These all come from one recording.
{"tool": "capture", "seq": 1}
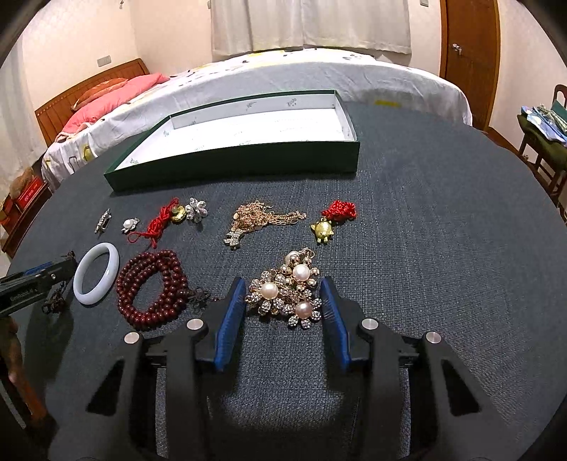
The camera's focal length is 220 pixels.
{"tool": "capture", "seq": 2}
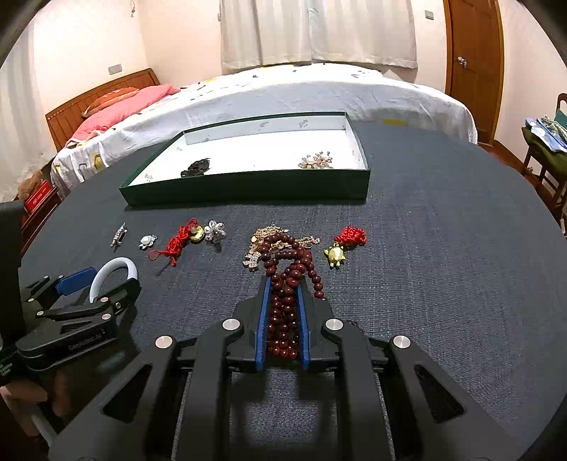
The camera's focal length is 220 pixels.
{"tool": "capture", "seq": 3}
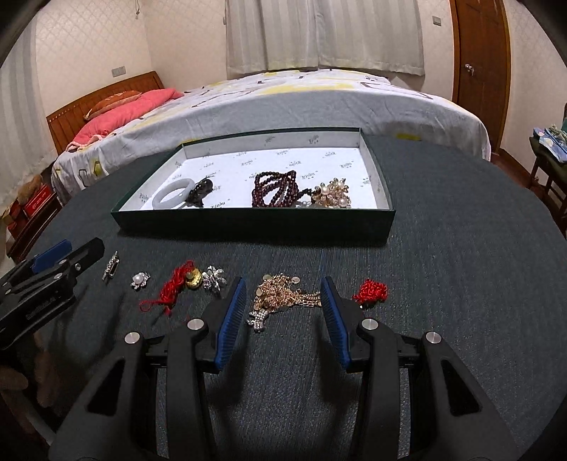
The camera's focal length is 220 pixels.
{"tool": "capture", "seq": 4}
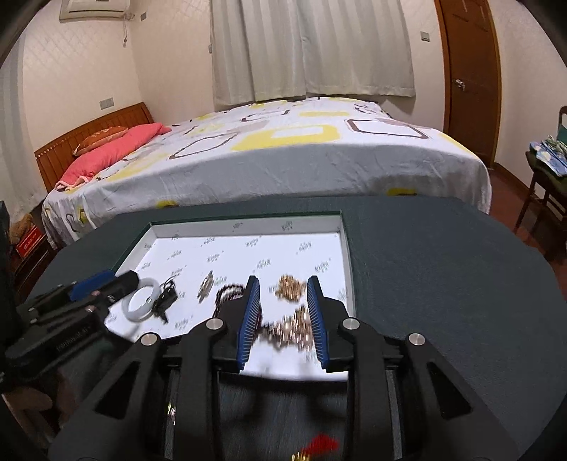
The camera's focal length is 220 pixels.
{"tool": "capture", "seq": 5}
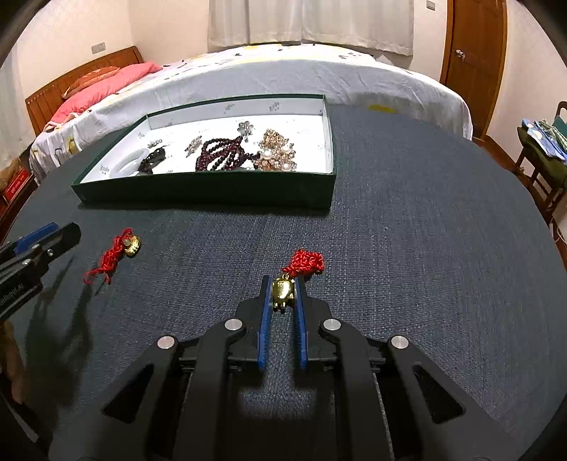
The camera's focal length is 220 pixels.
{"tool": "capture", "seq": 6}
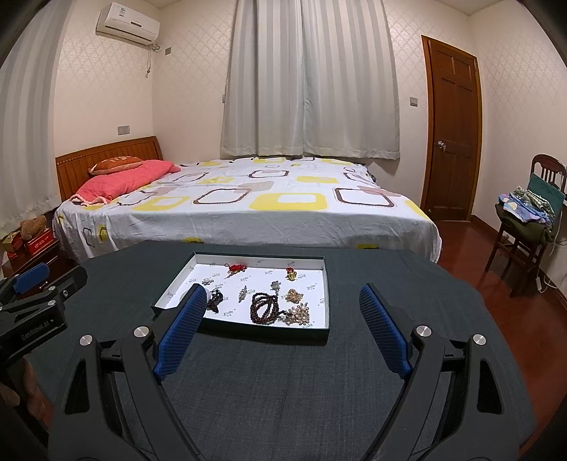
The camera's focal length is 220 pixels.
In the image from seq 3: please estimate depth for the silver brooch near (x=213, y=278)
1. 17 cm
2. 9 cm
1
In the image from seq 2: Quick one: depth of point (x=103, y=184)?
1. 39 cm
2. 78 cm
1
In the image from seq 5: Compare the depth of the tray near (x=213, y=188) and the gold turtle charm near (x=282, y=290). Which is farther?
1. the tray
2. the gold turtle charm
1
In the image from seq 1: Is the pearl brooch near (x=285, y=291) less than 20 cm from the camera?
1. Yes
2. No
1
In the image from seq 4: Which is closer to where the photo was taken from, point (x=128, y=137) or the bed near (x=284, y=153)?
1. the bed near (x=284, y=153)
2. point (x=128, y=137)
1
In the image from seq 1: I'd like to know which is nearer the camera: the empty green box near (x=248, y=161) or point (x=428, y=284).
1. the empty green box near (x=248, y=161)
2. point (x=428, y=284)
2
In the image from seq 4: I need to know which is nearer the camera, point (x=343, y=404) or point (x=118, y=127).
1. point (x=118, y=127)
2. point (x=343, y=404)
2
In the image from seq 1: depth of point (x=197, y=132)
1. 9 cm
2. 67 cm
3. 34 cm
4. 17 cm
3
